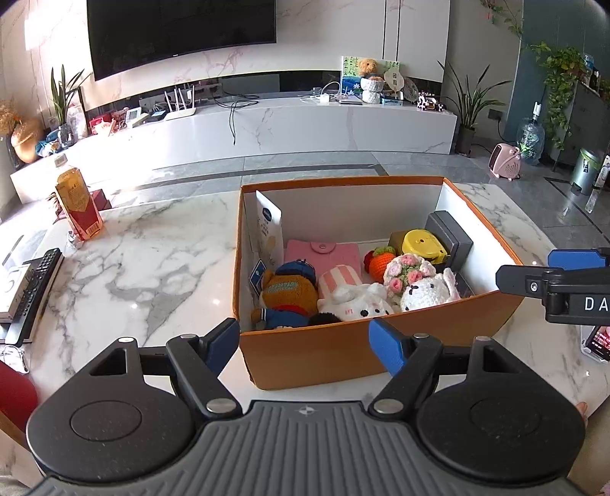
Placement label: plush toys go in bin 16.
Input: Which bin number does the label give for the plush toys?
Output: Bin 16
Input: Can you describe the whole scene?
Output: A robot gripper reaches toward an open box of plush toys and other small items on a white marble-patterned table. Behind it is a room with a grey tiled floor, a long white cabinet and a large dark TV on the wall. Green potted plants stand near both ends of the cabinet.
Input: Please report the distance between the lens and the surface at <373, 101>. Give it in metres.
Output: Around 1.367 m
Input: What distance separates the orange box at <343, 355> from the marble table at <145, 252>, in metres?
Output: Around 0.347 m
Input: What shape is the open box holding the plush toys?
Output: Rectangular
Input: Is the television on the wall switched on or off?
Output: The television looks switched off, as its screen is dark.
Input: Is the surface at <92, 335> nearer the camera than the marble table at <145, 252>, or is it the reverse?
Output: The surface at <92, 335>
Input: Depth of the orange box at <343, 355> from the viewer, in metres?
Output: Around 0.223 m
